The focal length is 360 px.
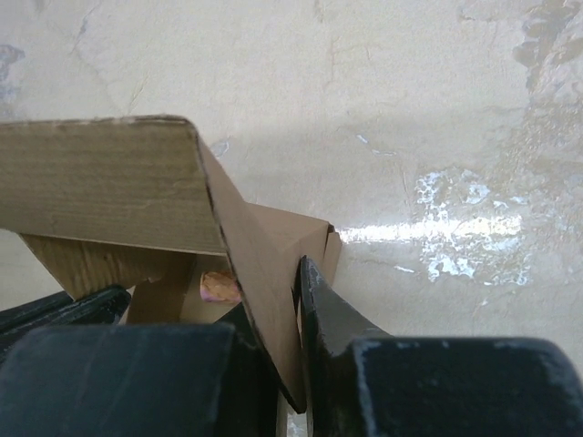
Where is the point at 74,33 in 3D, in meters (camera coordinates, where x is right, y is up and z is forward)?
(-0.211, 0.180, 0.333)

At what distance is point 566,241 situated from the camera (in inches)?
9.01

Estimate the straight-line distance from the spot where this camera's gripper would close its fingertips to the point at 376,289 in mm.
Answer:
116

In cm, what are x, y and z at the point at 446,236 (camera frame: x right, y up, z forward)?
(10.1, -0.8, 24.4)

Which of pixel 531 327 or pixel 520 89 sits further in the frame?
pixel 520 89

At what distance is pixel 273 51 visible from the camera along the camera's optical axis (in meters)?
0.289

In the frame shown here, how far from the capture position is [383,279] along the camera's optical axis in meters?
0.248

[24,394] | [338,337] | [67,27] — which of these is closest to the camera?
[24,394]

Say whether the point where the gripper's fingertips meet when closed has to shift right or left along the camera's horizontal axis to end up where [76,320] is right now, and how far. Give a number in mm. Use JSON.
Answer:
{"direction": "left", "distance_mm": 91}

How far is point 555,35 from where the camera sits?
0.248 m

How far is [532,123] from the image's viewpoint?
24.3 cm

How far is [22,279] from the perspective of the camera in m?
0.305

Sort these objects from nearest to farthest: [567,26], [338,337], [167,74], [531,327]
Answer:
[338,337], [531,327], [567,26], [167,74]

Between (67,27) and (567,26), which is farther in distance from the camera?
(67,27)

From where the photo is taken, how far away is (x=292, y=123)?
27.7cm

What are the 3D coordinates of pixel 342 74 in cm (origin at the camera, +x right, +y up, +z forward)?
(3.4, 11.5, 27.5)

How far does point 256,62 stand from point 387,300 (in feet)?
0.698

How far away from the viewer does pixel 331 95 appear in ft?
0.899

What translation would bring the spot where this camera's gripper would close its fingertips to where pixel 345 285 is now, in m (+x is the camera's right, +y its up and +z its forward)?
(0.034, -0.025, 0.103)

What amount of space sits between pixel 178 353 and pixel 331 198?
9.11 inches

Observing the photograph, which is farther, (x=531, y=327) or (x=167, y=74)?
(x=167, y=74)

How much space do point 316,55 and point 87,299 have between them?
0.768 feet

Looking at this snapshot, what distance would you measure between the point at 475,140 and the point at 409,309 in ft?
0.415

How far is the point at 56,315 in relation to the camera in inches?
5.70

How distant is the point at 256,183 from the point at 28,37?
0.281m

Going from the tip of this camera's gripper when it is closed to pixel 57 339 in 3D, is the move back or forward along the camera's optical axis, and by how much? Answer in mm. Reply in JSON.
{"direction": "back", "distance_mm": 116}

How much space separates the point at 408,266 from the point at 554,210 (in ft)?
0.331
